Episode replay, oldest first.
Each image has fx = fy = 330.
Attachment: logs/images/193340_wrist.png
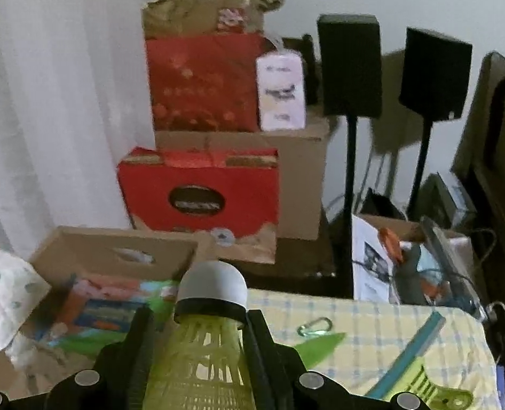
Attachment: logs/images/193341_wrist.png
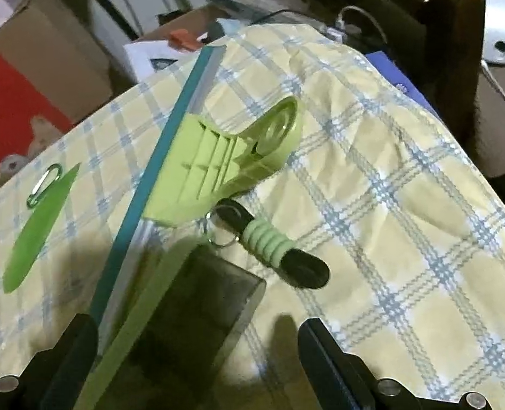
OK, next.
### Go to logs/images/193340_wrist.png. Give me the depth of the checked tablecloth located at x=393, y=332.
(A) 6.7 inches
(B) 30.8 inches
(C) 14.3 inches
C

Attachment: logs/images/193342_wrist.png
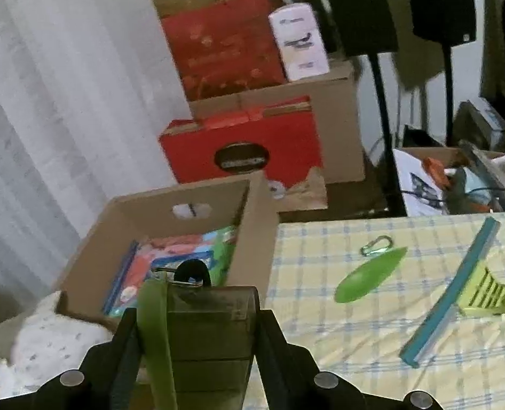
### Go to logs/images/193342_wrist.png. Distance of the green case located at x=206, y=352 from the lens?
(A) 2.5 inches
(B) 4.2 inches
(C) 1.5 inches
B

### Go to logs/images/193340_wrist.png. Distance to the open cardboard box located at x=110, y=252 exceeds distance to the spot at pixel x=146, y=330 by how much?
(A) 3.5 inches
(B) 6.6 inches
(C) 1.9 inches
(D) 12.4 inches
D

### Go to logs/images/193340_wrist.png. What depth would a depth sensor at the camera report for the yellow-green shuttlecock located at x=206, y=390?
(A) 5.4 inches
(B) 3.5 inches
B

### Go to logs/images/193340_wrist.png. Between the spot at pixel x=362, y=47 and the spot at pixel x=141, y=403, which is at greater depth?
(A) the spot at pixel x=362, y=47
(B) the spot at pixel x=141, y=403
A

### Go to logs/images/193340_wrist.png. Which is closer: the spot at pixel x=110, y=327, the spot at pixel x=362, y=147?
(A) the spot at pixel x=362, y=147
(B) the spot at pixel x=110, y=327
B

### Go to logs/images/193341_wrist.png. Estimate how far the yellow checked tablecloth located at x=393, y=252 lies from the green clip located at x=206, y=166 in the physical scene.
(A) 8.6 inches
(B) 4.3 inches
B

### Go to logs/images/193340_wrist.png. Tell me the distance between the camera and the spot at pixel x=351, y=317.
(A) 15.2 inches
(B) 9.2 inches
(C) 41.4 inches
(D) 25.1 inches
A

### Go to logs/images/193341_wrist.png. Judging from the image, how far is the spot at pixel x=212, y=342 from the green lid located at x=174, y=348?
0.6 inches

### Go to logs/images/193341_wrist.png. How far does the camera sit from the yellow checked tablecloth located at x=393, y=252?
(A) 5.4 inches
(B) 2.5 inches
A

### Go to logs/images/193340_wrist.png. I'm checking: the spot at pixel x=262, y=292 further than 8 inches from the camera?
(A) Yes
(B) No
A

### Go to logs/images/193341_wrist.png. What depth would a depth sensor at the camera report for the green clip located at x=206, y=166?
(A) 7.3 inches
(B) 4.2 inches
A

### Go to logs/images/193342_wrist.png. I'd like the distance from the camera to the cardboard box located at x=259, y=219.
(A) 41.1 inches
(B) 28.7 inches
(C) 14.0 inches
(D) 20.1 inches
C

